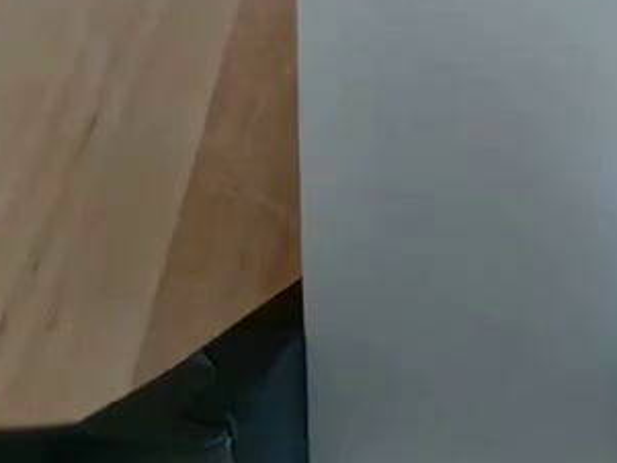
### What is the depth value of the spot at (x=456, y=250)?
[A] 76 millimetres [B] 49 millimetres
[A]

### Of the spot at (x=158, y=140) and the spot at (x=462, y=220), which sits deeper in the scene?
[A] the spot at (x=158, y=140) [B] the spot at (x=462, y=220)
[A]

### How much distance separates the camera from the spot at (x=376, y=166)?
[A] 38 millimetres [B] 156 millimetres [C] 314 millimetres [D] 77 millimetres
[D]

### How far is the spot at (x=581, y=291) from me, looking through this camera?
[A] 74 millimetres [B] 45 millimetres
[A]

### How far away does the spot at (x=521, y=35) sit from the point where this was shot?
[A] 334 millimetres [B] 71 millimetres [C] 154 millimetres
[B]

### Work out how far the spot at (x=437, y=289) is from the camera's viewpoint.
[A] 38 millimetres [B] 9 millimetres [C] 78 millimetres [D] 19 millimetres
[C]

